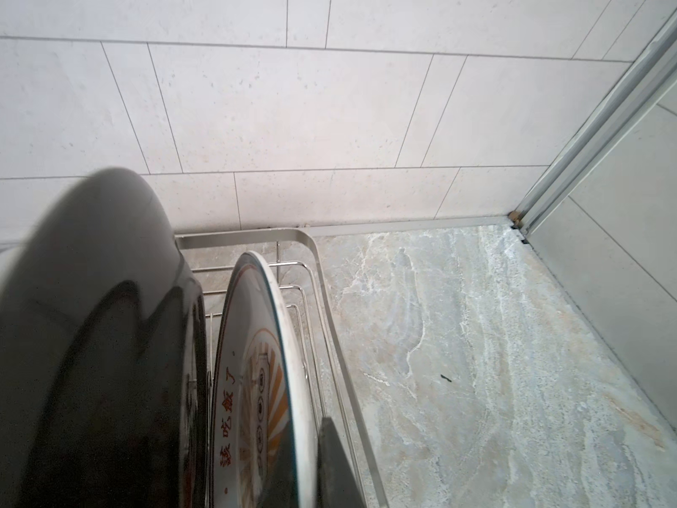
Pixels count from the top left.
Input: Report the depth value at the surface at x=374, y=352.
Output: 30.9 cm
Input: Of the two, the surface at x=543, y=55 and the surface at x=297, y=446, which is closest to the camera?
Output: The surface at x=297, y=446
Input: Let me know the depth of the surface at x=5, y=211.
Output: 29.7 cm
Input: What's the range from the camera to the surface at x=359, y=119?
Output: 34.4 cm
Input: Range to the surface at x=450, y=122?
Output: 37.9 cm
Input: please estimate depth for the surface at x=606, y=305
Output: 43.6 cm
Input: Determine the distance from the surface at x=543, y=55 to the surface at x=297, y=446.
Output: 43.1 cm
